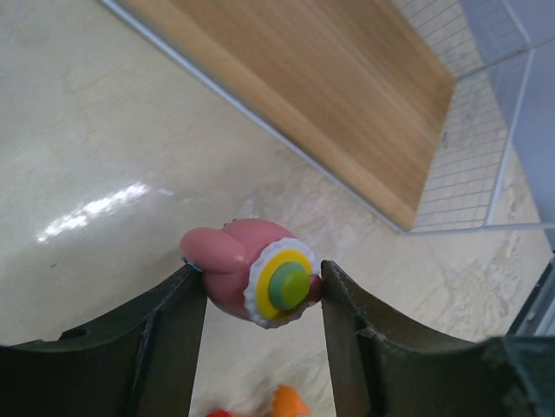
The real-world width of the pink bear toy located at x=261, y=278 is close to four centimetres.
The pink bear toy located at x=261, y=278 has a depth from the camera of eleven centimetres.
